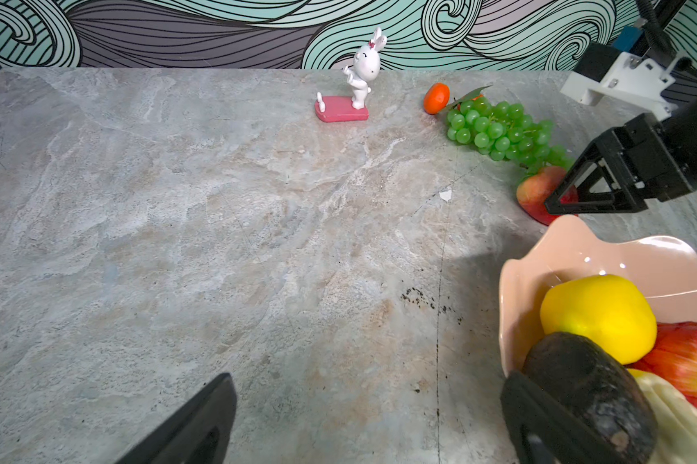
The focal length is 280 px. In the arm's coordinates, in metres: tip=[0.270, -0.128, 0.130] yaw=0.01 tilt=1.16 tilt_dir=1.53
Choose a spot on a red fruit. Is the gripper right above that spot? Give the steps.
Red fruit: pixel (534, 190)
Going straight down, the gripper lands at: (345, 428)
Error right in the picture ≈ 0.202 m
Error up in the picture ≈ 0.204 m
Picture right, in the arm's axes = (cos(yaw), sin(yaw)) = (cos(0.01), sin(0.01)) = (1.000, 0.010)
Picture up, in the arm's axes = (-sin(yaw), cos(yaw)) = (-0.010, 1.000)
Move = error right × picture right + error up × picture up = 0.202 × (1.000, 0.010) + 0.204 × (-0.010, 1.000) = (0.200, 0.206) m
New position = tip + move = (0.270, -0.128) + (0.200, 0.206) = (0.470, 0.078) m
Length of the move = √(0.200² + 0.206²) = 0.287 m
Lined up (within 0.02 m)? 0.287 ≥ 0.02, so no
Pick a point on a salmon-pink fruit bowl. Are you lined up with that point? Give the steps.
Salmon-pink fruit bowl: pixel (619, 249)
Going straight down, the gripper lands at: (345, 428)
Error right in the picture ≈ 0.241 m
Error up in the picture ≈ 0.122 m
Picture right, in the arm's axes = (cos(yaw), sin(yaw)) = (cos(0.01), sin(0.01)) = (1.000, 0.010)
Picture up, in the arm's axes = (-sin(yaw), cos(yaw)) = (-0.010, 1.000)
Move = error right × picture right + error up × picture up = 0.241 × (1.000, 0.010) + 0.122 × (-0.010, 1.000) = (0.240, 0.124) m
New position = tip + move = (0.270, -0.128) + (0.240, 0.124) = (0.510, -0.004) m
Length of the move = √(0.240² + 0.124²) = 0.270 m
Lined up (within 0.02 m)? 0.270 ≥ 0.02, so no
